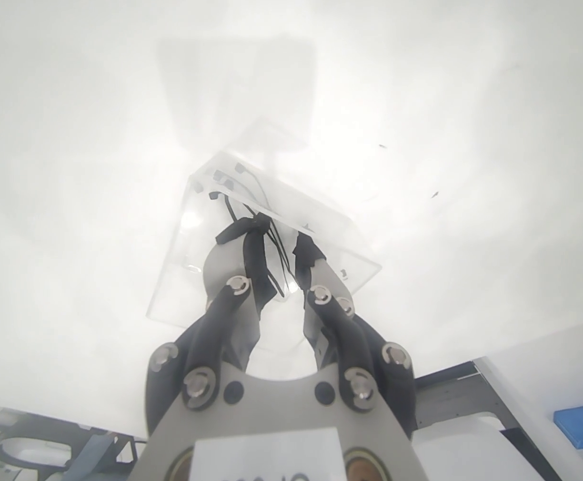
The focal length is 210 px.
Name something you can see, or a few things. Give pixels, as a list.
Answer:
- clear box [323,222]
- loose black zip ties [240,169]

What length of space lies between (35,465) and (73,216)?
3.078 meters

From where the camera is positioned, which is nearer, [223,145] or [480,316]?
[223,145]

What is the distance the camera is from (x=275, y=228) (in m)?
0.139

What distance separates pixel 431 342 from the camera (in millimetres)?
223

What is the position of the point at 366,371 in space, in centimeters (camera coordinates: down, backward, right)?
(4.0, -6.5, 2.2)

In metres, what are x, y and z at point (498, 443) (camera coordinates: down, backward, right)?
(0.239, -0.259, 0.242)

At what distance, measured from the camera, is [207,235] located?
0.139 m

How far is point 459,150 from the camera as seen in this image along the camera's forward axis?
119 millimetres

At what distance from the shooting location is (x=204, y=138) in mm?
108

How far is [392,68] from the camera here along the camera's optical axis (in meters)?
0.098

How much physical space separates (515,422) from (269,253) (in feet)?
1.386

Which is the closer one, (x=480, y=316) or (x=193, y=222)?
(x=193, y=222)

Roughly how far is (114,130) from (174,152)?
0.029 metres

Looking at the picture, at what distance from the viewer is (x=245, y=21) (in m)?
0.086

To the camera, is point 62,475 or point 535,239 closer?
point 535,239

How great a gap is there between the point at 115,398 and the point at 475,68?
0.456 m

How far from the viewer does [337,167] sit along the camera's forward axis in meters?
0.120
